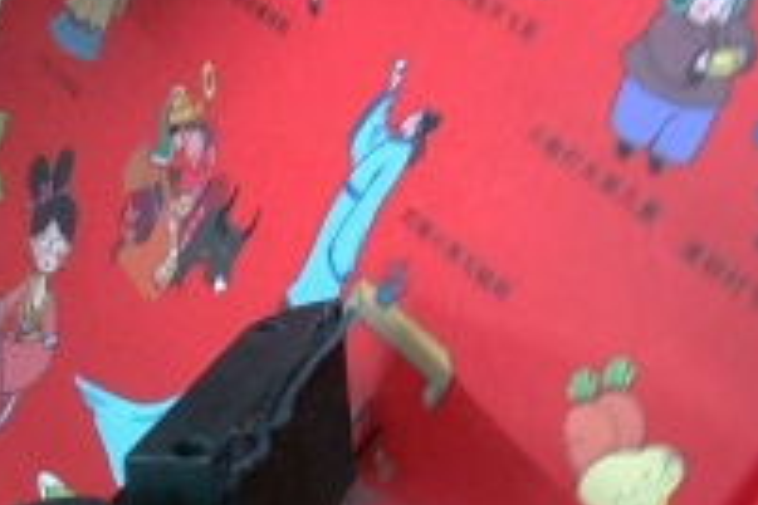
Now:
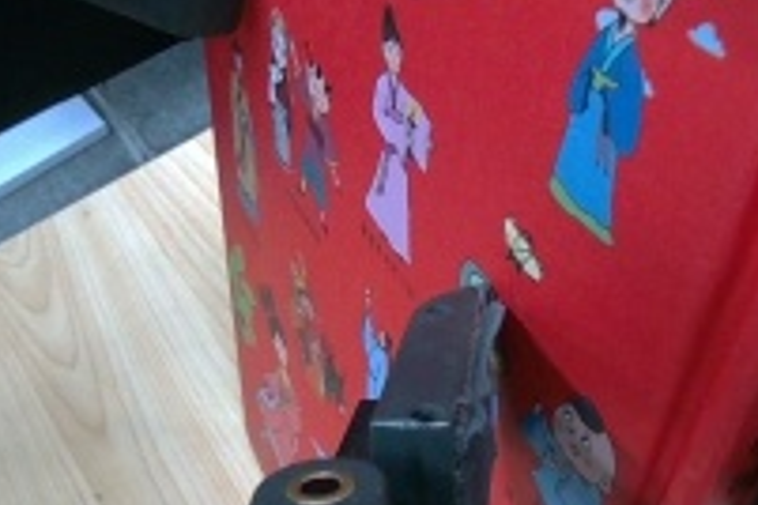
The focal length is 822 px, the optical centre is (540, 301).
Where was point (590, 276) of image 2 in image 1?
moved
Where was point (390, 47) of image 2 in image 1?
out of view
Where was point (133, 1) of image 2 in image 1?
moved
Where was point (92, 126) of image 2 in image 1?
out of view
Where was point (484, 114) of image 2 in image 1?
out of view
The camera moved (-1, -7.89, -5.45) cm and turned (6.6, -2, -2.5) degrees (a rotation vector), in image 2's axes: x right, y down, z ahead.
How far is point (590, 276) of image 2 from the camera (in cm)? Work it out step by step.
Same point in image 1: it moved, so can't triangulate
Depth by eye ≈ 7.8 cm
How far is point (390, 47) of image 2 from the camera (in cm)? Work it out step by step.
Same point in image 1: out of view, so can't triangulate
Depth by eye ≈ 10.5 cm
